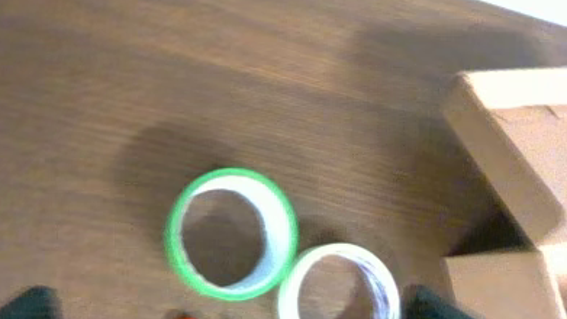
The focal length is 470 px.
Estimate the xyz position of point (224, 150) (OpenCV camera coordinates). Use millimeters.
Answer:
(-50, -8, 389)

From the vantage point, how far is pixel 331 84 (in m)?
0.44

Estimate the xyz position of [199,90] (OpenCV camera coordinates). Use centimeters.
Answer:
(-7.2, -5.9, 39.5)

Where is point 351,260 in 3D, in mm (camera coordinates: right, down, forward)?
(55, 83, 400)

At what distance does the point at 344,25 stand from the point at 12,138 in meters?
0.31

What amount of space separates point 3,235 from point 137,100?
142 mm

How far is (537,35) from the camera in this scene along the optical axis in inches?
21.11

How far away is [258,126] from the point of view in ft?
1.33

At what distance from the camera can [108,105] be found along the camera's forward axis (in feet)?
1.20

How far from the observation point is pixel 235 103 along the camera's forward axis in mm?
403

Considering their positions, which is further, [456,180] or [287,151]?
[456,180]

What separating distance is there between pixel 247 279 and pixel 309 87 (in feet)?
0.58

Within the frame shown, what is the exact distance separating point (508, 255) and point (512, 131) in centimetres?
10.5

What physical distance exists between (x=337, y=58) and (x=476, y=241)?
0.21 m

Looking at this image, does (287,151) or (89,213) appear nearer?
(89,213)

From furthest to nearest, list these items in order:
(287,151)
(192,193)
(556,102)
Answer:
(556,102) > (287,151) > (192,193)

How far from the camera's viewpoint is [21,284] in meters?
0.32

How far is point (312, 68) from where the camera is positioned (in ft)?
1.43

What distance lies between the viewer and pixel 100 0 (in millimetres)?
384

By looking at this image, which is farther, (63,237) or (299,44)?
(299,44)

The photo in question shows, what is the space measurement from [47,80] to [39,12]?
0.06 m

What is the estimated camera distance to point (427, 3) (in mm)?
498

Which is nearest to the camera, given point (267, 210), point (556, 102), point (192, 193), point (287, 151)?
point (192, 193)
